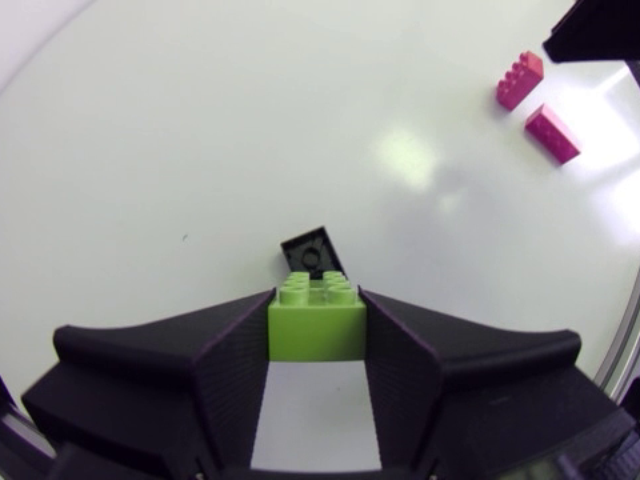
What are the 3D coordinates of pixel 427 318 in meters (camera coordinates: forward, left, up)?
(0.073, -0.028, -0.020)

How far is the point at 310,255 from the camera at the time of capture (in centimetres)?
19.6

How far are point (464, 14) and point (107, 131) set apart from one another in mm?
443

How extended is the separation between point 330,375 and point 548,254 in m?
0.22

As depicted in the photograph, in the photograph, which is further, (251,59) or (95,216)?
(251,59)

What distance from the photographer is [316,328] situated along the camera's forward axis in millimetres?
101

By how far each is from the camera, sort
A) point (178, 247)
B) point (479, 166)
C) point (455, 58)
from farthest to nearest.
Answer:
point (455, 58)
point (479, 166)
point (178, 247)

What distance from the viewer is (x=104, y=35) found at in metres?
0.26

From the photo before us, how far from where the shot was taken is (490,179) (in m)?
0.23

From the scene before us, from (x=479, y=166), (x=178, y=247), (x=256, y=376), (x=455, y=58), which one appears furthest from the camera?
(x=455, y=58)

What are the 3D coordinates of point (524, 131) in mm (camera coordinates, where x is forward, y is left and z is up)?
(247, -213, 108)

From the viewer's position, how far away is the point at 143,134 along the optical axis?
0.23 metres

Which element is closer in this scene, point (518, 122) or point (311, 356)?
point (311, 356)

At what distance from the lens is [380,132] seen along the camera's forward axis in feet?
0.78

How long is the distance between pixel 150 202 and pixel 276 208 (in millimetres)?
108

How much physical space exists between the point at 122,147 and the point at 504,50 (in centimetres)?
44.3

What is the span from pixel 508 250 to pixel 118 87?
0.41 m

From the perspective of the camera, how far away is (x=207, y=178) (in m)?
0.23

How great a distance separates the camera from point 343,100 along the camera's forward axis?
242mm

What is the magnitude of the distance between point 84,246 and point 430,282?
0.29 m

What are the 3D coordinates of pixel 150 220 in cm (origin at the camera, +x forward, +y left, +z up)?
(21.8, 13.8, 1.4)

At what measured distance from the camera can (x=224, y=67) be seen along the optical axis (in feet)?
0.81

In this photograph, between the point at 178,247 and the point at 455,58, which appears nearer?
the point at 178,247
